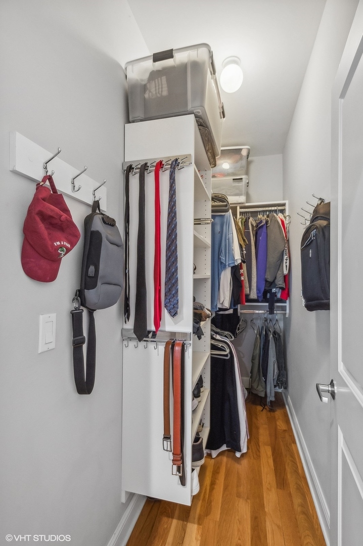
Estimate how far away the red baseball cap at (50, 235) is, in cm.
76.0
